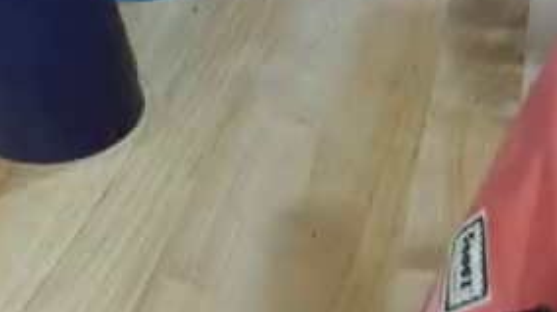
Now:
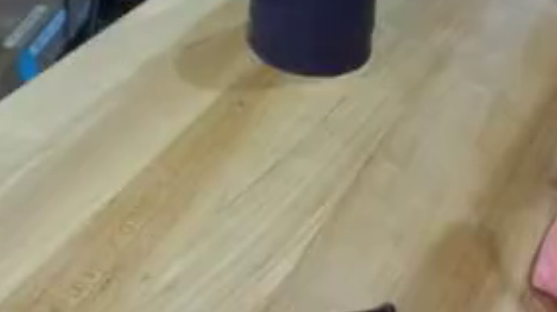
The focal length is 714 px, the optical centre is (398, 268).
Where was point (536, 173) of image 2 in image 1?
[382, 244]
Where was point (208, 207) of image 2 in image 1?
out of view
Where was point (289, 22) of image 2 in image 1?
[2, 101]
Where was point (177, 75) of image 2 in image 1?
out of view
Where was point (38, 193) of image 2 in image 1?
out of view
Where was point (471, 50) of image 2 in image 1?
[281, 72]
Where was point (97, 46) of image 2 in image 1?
out of view
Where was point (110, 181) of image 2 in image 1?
out of view
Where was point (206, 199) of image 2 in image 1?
out of view
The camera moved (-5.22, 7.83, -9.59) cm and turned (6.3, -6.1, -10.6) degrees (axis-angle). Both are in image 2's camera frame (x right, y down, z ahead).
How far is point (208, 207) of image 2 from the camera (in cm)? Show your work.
Same point in image 1: out of view, so can't triangulate
Depth by eye ≈ 33.5 cm
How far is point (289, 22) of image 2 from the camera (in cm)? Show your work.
Same point in image 1: (2, 101)
Lens distortion: small
With the camera's turn undone = (2, 101) rotated by (-6.3, 6.1, 10.6) degrees = (131, 130)
Shift in x = 131 − 289 = -158 px
Pixels from centre = 131 − 398 = -267 px
Depth = (focal length × move right − pixels from centre × move ahead) / shift = (714 × (-5.22) − (-267) × (-9.59)) / (-158) = (-3727.08 − 2560.53) / (-158) = -6287.61 / (-158) = 39.8 cm
